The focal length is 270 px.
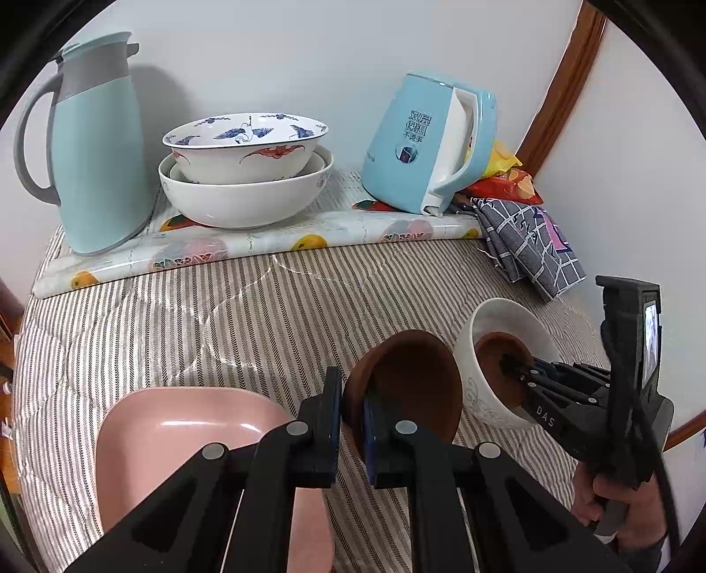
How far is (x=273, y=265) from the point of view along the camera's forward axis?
26.0cm

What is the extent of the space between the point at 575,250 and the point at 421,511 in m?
0.735

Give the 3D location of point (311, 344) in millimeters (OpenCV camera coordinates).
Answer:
(-31, 32, 221)

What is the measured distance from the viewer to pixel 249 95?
26.1 cm

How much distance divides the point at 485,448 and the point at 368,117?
1.489 ft

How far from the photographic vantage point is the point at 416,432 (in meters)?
0.073

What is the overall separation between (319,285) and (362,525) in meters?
0.211

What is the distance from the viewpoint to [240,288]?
0.234 meters

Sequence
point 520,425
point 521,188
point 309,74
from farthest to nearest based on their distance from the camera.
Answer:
1. point 521,188
2. point 309,74
3. point 520,425

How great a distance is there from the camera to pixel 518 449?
20.2 centimetres

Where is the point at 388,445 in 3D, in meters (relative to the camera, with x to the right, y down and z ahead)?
(0.011, 0.040, 0.071)

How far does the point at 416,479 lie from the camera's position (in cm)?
5.4

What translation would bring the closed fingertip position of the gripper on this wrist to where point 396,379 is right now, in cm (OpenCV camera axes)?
(2.4, 0.2, 0.1)

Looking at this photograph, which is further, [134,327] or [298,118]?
[298,118]

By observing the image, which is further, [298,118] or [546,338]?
[298,118]

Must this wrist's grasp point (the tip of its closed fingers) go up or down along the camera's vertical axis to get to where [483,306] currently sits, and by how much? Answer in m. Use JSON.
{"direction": "up", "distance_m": 0.034}

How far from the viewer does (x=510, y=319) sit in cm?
23.7

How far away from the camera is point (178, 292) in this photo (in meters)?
0.213

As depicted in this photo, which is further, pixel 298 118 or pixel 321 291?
pixel 298 118

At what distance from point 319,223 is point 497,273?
26.6 centimetres

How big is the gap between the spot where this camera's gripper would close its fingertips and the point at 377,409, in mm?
45

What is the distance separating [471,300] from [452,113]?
0.236 m

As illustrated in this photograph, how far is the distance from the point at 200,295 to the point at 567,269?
598 mm

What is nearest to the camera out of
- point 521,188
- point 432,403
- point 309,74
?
point 432,403

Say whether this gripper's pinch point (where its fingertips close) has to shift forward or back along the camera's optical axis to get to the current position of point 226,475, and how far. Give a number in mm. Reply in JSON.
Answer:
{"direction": "back", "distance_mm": 74}

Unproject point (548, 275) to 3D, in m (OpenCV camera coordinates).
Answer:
(0.296, -0.046, 0.322)

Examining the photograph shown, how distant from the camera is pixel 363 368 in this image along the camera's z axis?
10.4cm
